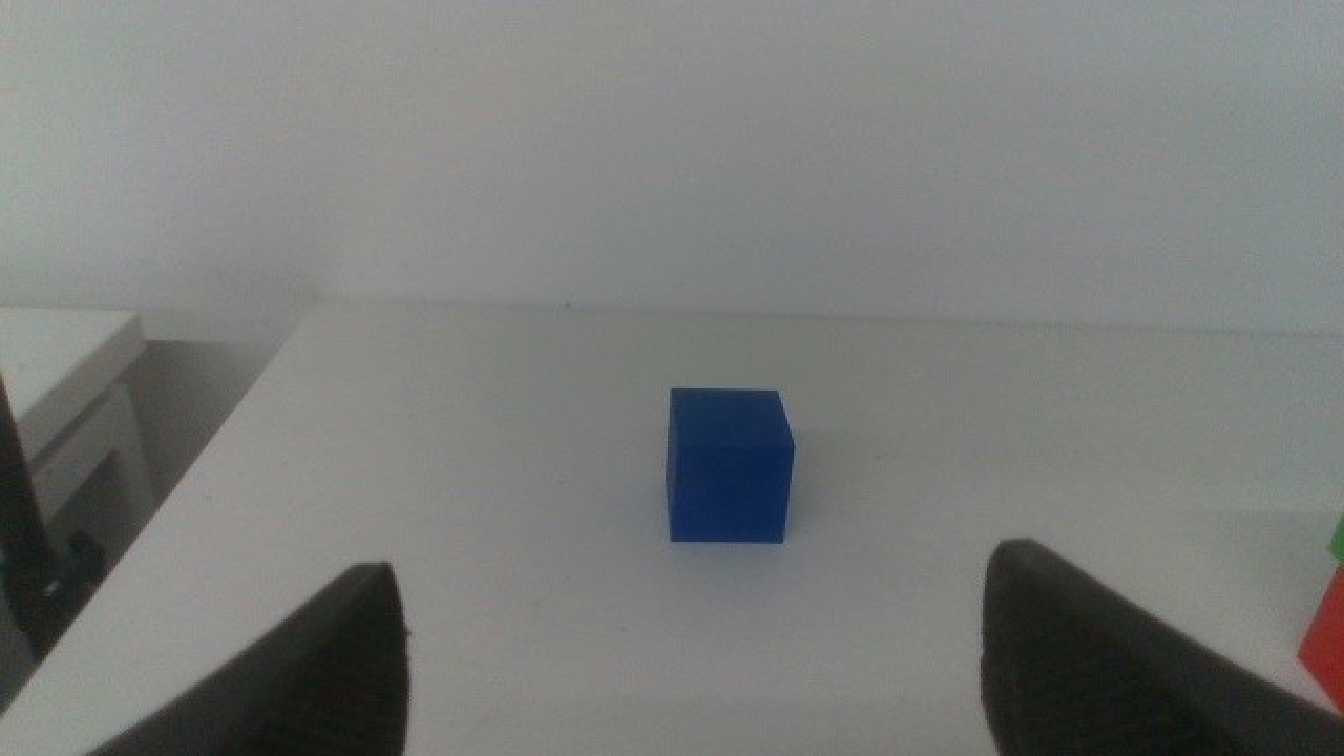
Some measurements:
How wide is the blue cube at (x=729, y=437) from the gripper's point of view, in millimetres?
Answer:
50
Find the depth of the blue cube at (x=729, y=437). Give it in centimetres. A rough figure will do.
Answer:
39
